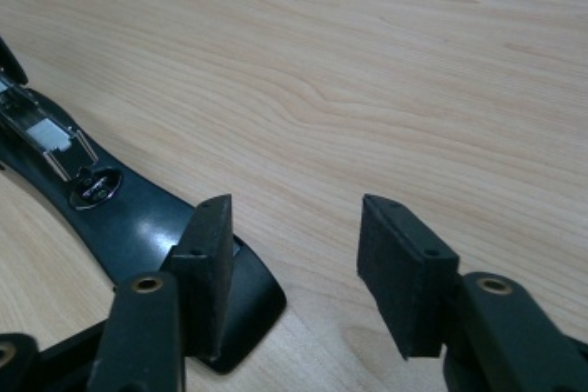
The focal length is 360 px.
Operator: Next: overall length of the small oval metal plate. [cm]
Robot: ~2.6 centimeters
Operator: How far does the camera sit from the small oval metal plate (cm)?
Robot: ~17.7 centimeters
